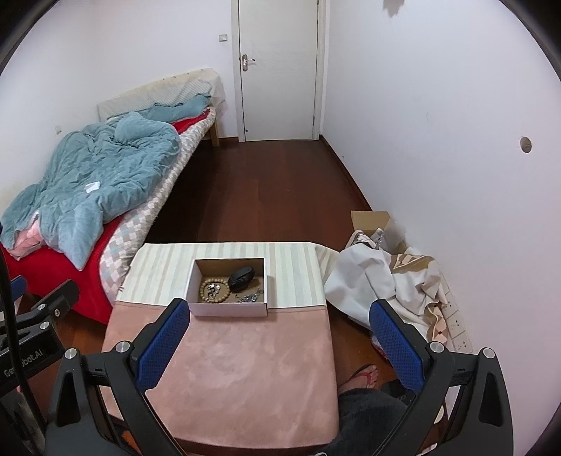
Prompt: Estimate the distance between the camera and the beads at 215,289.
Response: 0.521 m.

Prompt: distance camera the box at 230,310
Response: 0.447 m.

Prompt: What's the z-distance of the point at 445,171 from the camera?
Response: 0.622 m.

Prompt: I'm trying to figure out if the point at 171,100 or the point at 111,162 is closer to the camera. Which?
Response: The point at 111,162.

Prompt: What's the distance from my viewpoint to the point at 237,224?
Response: 1.347 m.

